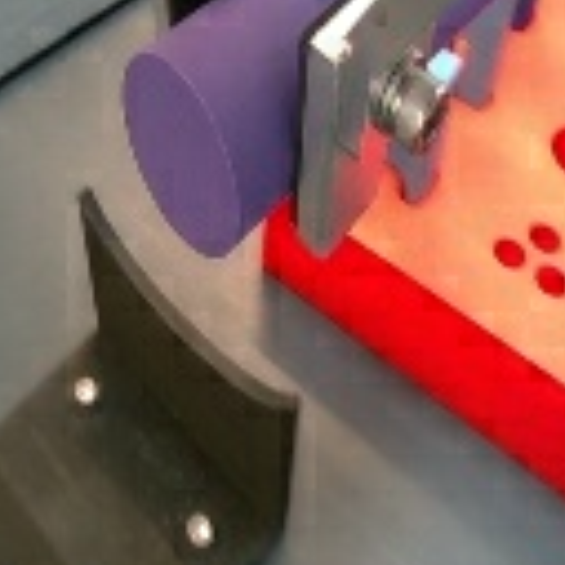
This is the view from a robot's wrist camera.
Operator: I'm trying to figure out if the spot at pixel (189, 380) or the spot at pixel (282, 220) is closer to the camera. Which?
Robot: spot at pixel (189, 380)
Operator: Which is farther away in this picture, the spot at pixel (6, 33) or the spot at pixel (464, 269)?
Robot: spot at pixel (6, 33)
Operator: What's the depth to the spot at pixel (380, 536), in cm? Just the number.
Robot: 30.5
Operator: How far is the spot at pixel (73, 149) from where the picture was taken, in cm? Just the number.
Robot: 41.7
